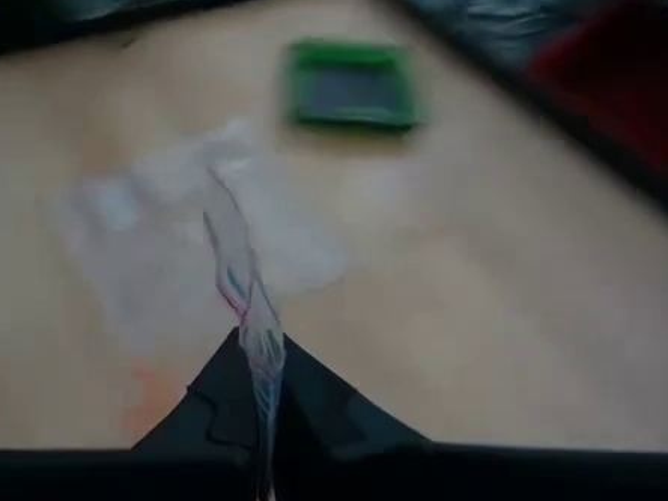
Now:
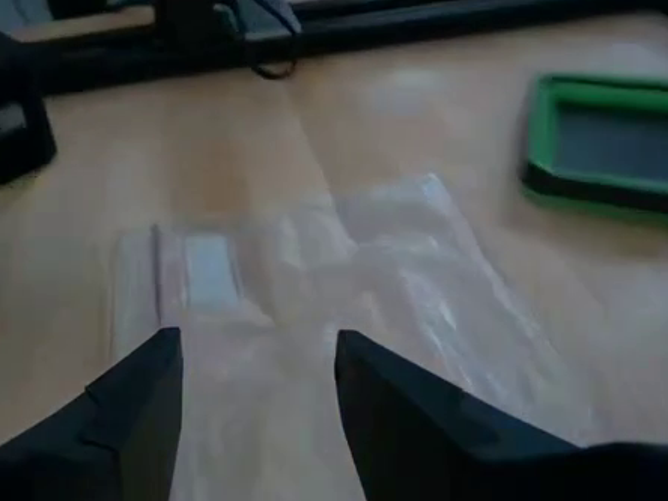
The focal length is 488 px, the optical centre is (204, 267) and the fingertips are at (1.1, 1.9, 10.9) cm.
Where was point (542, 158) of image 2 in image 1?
[305, 102]
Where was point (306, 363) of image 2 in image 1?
[191, 248]
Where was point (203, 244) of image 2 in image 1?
[108, 189]
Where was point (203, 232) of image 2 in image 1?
[103, 180]
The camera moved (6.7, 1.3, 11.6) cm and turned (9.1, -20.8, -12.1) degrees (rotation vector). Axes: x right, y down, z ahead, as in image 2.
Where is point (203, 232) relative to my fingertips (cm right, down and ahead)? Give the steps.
Match in image 1: (103, 180)
Lens distortion: small
Corrected for the turn = (103, 180) rotated by (-9.1, 20.8, 12.1) degrees = (293, 259)
Disparity in x = 293 - 203 = 90 px
Pixels from centre = 293 - 204 = 89 px
Depth = (focal length * move right - pixels from centre * move ahead) / disparity = (488 * 6.7 - 89 * 11.6) / 90 = (3269.6 - 1032.4) / 90 = 2237.2 / 90 = 24.9 cm
Right of the camera = (x - centre x) * depth / focal length = (203 - 204) * 24.9 / 488 = -0.1 cm
Down from the camera = (y - centre y) * depth / focal length = (232 - 267) * 24.9 / 488 = -1.8 cm
From the fingertips = (right, down, depth) - fingertips = (-0.1, -1.8, 24.9) - (1.1, 1.9, 10.9) = (-1.2, -3.7, 14.0) cm
Is that point where the fingertips would close? no
